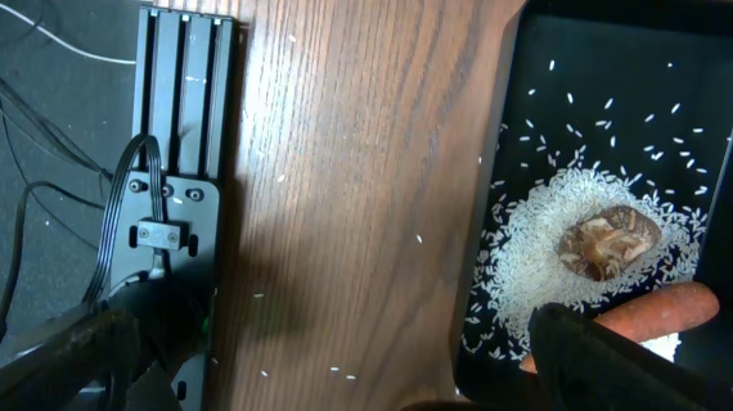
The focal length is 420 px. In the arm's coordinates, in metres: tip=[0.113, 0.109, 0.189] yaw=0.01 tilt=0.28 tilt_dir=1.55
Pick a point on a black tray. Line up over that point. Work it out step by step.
Black tray: pixel (644, 46)
Spot straight below the gripper: (332, 178)
Offset right in the image ~ 0.205 m
Offset up in the image ~ 0.091 m
Image right, in the arm's axes = (cos(yaw), sin(yaw)) = (cos(0.01), sin(0.01)) = (1.000, 0.010)
Image up, in the arm's axes = (-sin(yaw), cos(yaw)) = (-0.010, 1.000)
Move = offset right * image right + offset up * image up = 0.205 * (1.000, 0.010) + 0.091 * (-0.010, 1.000) = (0.204, 0.093) m
Goal = tip + move = (0.113, 0.109) + (0.204, 0.093) = (0.317, 0.202) m
Distance to move = sqrt(0.204**2 + 0.093**2) = 0.224 m
Already lined up (within 0.02 m)? 0.224 >= 0.02, so no
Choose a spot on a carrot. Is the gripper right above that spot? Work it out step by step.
Carrot: pixel (679, 307)
Spot straight below the gripper: (332, 178)
Offset right in the image ~ 0.234 m
Offset up in the image ~ -0.081 m
Image right, in the arm's axes = (cos(yaw), sin(yaw)) = (cos(0.01), sin(0.01)) = (1.000, 0.010)
Image up, in the arm's axes = (-sin(yaw), cos(yaw)) = (-0.010, 1.000)
Move = offset right * image right + offset up * image up = 0.234 * (1.000, 0.010) + (-0.081) * (-0.010, 1.000) = (0.235, -0.079) m
Goal = tip + move = (0.113, 0.109) + (0.235, -0.079) = (0.348, 0.030) m
Distance to move = sqrt(0.235**2 + (-0.079)**2) = 0.248 m
Lined up (within 0.02 m)? 0.248 >= 0.02, so no
